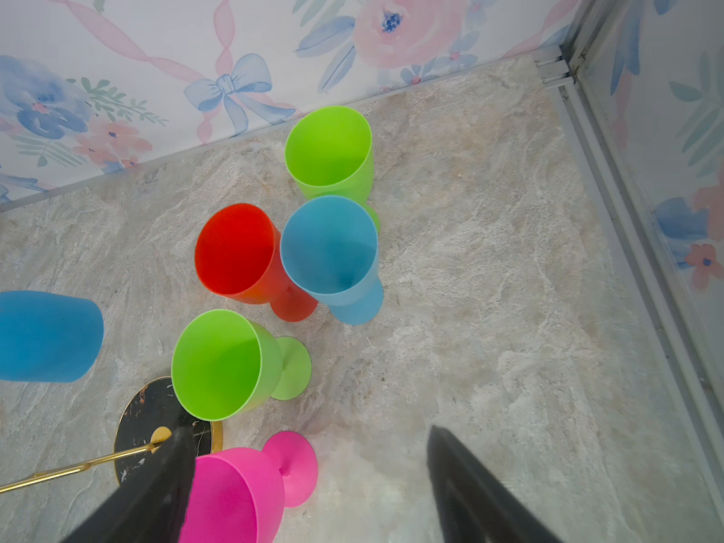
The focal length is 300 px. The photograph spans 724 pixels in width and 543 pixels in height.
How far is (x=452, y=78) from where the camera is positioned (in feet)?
1.607

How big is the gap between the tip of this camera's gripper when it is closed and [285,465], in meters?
0.321

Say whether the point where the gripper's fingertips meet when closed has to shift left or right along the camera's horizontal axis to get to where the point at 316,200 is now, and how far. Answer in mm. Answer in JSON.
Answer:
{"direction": "left", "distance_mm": 27}

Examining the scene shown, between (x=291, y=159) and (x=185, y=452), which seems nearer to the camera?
(x=185, y=452)

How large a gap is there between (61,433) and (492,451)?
0.600m

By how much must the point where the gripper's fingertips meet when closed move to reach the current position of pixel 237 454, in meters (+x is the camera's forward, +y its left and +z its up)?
(0.138, 0.086, -0.087)

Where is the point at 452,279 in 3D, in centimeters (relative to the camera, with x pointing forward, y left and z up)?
(40.3, -10.9, -0.9)

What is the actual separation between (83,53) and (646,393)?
0.768m

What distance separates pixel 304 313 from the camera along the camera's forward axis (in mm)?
410

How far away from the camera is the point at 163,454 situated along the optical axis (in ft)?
0.239

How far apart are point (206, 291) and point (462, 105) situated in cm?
46.4

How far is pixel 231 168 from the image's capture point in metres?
0.498

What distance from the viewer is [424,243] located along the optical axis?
420mm

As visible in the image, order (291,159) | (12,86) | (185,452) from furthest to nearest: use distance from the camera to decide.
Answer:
(12,86) > (291,159) > (185,452)

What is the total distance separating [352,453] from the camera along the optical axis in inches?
14.03

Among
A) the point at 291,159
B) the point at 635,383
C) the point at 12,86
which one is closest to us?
the point at 291,159

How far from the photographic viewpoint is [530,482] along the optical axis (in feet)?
1.099

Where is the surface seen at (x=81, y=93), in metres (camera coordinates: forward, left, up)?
(0.409, 0.434, 0.258)

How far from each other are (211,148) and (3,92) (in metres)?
0.305

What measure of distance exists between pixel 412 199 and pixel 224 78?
0.331 metres

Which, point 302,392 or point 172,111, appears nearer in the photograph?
point 302,392

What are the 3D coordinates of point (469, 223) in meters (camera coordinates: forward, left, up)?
(0.421, -0.135, 0.058)

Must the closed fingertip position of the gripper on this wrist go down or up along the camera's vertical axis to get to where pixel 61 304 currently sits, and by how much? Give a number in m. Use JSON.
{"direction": "up", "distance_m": 0.020}

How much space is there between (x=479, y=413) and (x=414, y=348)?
9.1cm

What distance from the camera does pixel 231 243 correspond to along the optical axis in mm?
295

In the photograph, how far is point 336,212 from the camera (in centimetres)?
27.7

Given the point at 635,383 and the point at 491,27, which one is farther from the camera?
the point at 491,27
